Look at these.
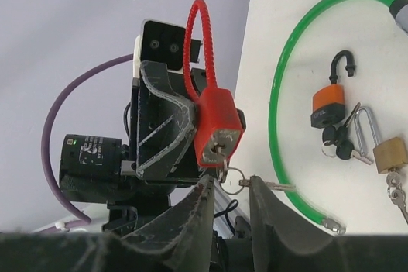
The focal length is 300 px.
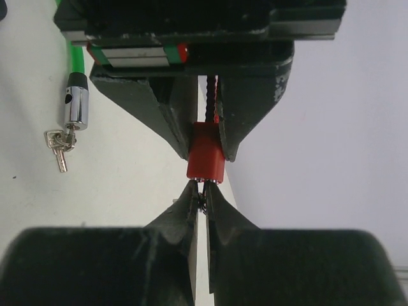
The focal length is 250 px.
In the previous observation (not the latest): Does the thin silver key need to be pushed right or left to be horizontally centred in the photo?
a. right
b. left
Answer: b
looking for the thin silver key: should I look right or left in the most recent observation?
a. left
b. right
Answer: a
